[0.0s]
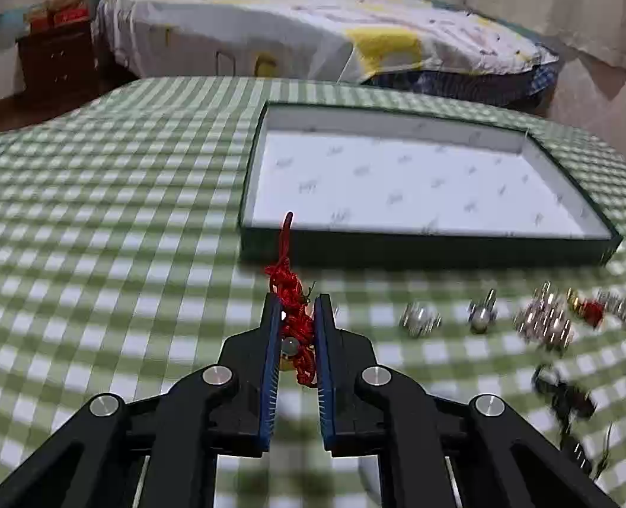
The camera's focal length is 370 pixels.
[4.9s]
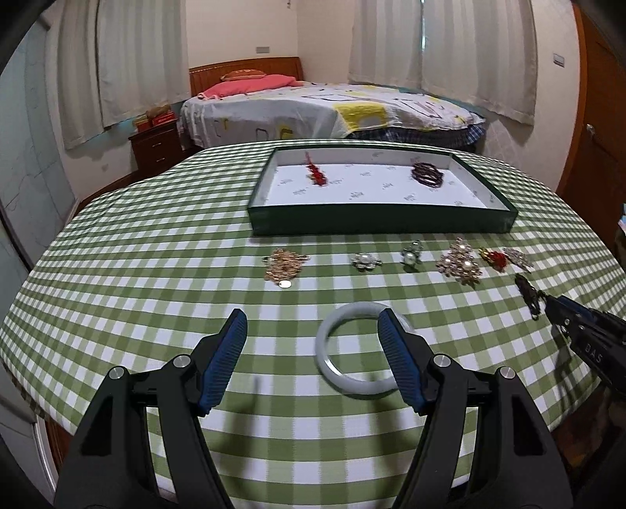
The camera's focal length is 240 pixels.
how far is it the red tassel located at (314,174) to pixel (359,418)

approx 12.4 in

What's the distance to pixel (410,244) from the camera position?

Approximately 9.3 in.

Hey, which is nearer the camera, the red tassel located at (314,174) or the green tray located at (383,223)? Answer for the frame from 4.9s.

That would be the green tray.

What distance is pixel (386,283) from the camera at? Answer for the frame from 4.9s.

Roughly 7.8 in.

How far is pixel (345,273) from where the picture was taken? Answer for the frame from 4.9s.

Looks like 8.2 in.

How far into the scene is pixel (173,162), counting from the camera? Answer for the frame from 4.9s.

About 72.3 in from the camera.

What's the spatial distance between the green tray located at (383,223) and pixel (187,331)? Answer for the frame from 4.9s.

Somewhere around 8.3 in.

